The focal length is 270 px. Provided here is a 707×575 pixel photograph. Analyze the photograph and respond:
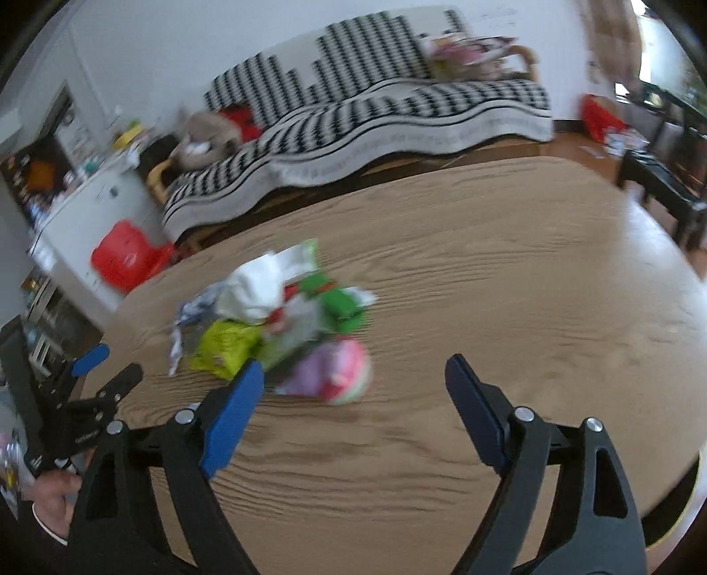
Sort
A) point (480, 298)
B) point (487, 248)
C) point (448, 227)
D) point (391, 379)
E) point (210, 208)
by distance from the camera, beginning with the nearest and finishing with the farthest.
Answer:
1. point (391, 379)
2. point (480, 298)
3. point (487, 248)
4. point (448, 227)
5. point (210, 208)

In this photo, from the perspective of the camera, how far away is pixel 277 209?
3.081 ft

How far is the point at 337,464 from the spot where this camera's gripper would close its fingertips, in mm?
114

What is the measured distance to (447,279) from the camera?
26.6 cm

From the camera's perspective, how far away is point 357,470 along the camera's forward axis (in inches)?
6.84

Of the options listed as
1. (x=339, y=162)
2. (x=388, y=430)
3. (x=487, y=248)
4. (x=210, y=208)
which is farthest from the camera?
(x=210, y=208)

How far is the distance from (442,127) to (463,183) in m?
0.519

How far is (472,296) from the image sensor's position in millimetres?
243

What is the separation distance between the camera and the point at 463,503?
0.133m

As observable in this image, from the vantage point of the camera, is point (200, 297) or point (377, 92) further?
point (377, 92)

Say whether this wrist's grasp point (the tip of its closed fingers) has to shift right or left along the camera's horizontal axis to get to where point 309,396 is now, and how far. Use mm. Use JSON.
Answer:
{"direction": "left", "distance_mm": 38}

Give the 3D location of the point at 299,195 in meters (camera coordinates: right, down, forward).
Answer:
(-0.195, -0.331, 0.900)

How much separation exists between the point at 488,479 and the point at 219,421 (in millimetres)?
177

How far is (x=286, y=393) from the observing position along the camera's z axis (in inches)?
8.56

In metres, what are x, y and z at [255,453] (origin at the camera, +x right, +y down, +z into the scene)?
(-0.091, 0.149, 0.204)

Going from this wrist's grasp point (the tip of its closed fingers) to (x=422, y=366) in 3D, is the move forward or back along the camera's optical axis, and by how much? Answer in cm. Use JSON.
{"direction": "forward", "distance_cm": 8.7}

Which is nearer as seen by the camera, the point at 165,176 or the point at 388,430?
the point at 388,430

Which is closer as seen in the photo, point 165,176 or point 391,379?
point 391,379

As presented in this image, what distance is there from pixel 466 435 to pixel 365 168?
0.848m

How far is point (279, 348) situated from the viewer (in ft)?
0.800

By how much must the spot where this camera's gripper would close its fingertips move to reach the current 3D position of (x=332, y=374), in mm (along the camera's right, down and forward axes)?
(-18, 28, 69)

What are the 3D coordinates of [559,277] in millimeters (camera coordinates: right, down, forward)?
(208, -12, 218)

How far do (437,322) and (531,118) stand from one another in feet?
3.072

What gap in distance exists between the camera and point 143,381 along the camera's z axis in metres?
0.313

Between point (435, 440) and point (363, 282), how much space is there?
0.600 feet

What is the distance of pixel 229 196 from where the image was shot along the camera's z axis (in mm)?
898

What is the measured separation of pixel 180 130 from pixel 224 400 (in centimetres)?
184.9
